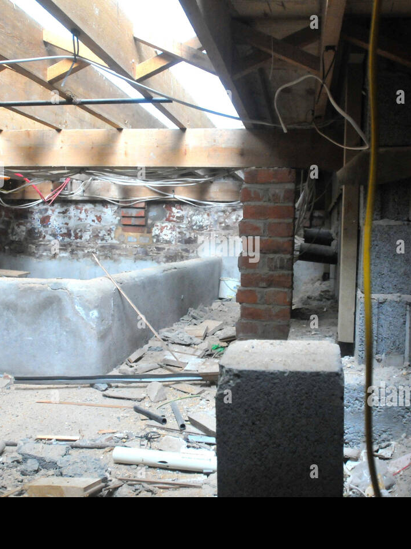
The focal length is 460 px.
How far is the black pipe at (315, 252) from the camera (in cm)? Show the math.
Endpoints: (298, 251), (337, 256)
Real size ≈ 32.1 cm
Apparent size = √((337 − 298)² + (256 − 251)²) = 39 px
Distance = focal length × real size / apparent size = 460 × 32.1 / 39 = 378.6 cm
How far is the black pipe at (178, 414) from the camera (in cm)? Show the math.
Endpoints: (172, 401), (184, 430)
Real size ≈ 15.5 cm
Apparent size = √((184 − 172)² + (430 − 401)²) = 31 px
Distance = focal length × real size / apparent size = 460 × 15.5 / 31 = 230.0 cm
